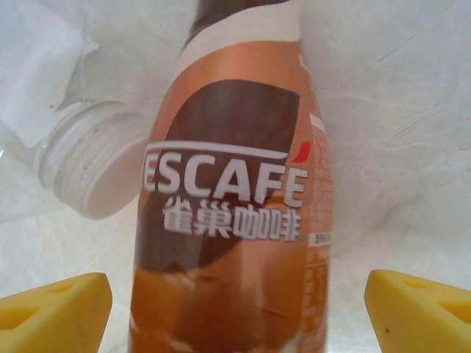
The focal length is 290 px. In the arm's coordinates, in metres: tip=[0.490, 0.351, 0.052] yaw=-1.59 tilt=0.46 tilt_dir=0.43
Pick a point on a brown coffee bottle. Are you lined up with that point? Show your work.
Brown coffee bottle: pixel (228, 220)
Spot straight below the gripper: (236, 286)
Error right in the image ≈ 0.003 m
Error up in the image ≈ 0.026 m
Image right, in the arm's axes = (cos(yaw), sin(yaw)) = (cos(-1.59), sin(-1.59)) = (-0.019, -1.000)
Image up, in the arm's axes = (-sin(yaw), cos(yaw)) = (1.000, -0.019)
Move = error right * image right + error up * image up = 0.003 * (-0.019, -1.000) + 0.026 * (1.000, -0.019) = (0.026, -0.003) m
Target = tip + move = (0.490, 0.351) + (0.026, -0.003) = (0.516, 0.348) m
Length of the move = sqrt(0.026^2 + (-0.003)^2) = 0.026 m
Lined up (within 0.02 m)? 0.026 >= 0.02, so no
